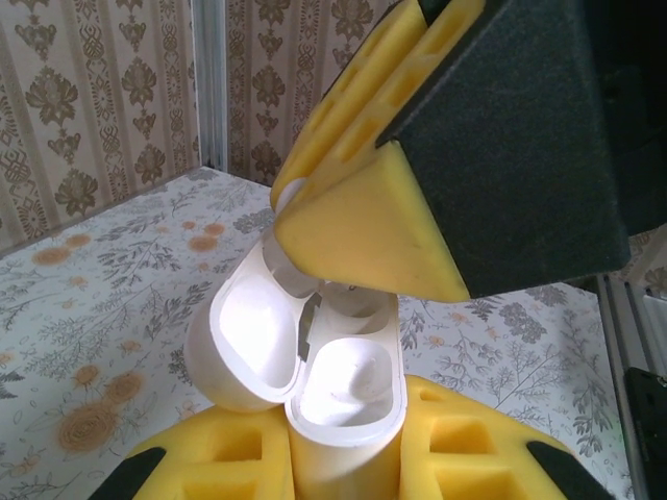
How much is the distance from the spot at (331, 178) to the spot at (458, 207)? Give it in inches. 0.9 inches
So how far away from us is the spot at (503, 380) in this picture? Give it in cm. 43.0 centimeters
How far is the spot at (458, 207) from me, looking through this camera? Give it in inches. 2.7 inches
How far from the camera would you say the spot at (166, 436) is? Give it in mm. 65 millimeters
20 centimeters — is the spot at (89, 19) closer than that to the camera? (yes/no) No
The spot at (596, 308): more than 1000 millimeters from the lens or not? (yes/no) No
